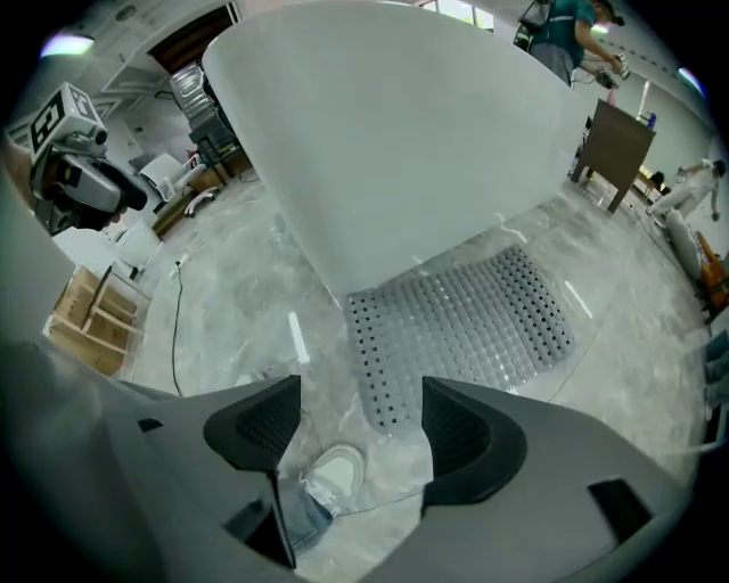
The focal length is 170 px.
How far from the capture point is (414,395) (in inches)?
13.35

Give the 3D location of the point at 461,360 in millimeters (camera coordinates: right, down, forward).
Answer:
(233, 159, 356)

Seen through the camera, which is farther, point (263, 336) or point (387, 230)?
point (263, 336)

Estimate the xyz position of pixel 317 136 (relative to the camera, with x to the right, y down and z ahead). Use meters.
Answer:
(-0.064, -0.223, 0.192)

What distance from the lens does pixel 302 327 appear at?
18.88 inches

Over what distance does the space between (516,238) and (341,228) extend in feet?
2.13

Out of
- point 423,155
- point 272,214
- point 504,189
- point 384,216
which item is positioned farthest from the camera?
point 272,214

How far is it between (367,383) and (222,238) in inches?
45.22

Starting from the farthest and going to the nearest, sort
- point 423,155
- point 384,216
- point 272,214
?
point 272,214 → point 384,216 → point 423,155

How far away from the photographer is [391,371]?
1.229ft

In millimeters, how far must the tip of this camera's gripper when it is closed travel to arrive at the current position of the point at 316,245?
304

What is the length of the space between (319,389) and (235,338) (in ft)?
1.17

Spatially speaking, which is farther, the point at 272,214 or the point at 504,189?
the point at 272,214

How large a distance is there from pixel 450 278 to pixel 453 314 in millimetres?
115

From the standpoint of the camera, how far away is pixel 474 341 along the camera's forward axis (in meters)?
0.37

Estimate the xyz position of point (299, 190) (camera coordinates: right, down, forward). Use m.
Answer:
(-0.105, -0.170, 0.254)

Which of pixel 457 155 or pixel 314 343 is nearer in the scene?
pixel 457 155

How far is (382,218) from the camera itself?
1.146 feet

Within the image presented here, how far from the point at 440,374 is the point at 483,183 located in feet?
1.62

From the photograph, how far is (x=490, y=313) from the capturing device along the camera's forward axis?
0.40m

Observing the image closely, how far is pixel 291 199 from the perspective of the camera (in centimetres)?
26.9

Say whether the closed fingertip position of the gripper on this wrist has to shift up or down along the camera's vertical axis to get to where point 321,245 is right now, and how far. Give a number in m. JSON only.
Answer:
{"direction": "up", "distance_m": 0.152}

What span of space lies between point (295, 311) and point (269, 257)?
12.46 inches

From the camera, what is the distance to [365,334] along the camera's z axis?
431mm

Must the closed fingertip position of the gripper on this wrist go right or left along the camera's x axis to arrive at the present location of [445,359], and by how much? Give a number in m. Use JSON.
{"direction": "right", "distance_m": 0.202}

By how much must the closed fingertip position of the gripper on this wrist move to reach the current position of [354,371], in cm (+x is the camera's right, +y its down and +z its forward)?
(-1.1, 13.7, 28.5)

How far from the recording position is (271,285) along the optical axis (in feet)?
1.92
